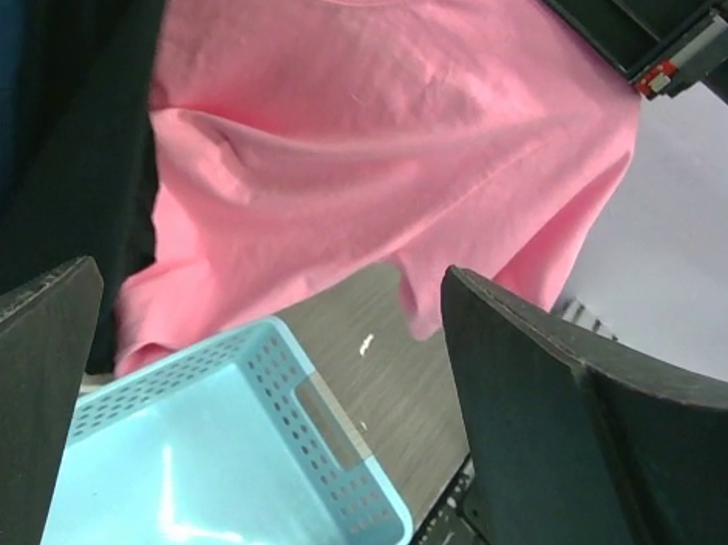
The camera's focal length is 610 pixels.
Along the image's vertical axis, the blue basket located at [214, 460] is displaced from the pink cotton t-shirt located at [373, 101] in this direction: down.
Direction to move the gripper sideways, away from the blue basket located at [214, 460]: right.
To line the pink cotton t-shirt located at [373, 101] up with the gripper, the robot's other arm would have to move it in this image to the left.
